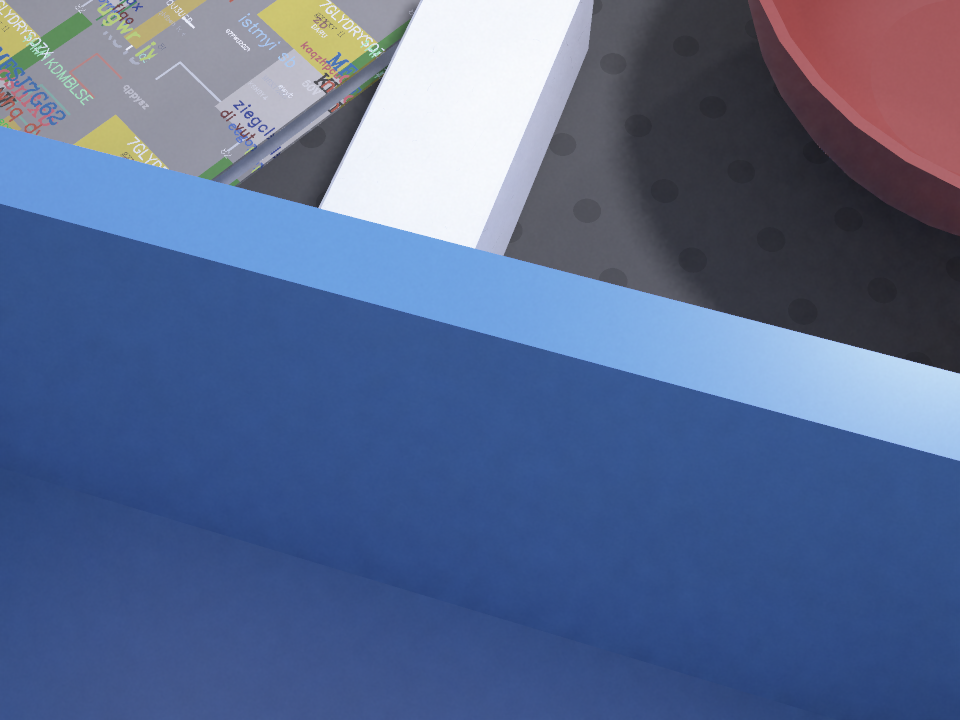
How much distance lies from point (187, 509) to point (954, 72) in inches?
9.98

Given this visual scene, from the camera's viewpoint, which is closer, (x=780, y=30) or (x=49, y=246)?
(x=49, y=246)

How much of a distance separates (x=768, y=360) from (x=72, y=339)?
0.105 m

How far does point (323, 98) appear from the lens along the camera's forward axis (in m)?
0.332

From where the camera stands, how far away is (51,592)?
0.280 m

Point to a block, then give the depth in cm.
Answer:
(463, 119), 28.7 cm

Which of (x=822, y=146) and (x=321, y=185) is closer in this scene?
(x=822, y=146)

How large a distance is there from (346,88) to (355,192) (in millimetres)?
71

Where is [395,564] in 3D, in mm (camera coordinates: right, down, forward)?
(-19, 46, 253)

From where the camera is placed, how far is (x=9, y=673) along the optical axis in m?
0.272

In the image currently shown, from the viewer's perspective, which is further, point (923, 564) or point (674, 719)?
point (674, 719)

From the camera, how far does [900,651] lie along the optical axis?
192mm

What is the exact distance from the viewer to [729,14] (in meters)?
0.351

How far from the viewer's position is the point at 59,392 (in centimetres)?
20.2

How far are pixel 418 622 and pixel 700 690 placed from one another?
2.74 inches

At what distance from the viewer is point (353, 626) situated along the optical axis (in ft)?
0.903

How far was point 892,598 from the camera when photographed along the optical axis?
166 millimetres

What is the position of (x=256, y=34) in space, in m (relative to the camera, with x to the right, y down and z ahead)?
(-0.067, -0.098, 0.337)
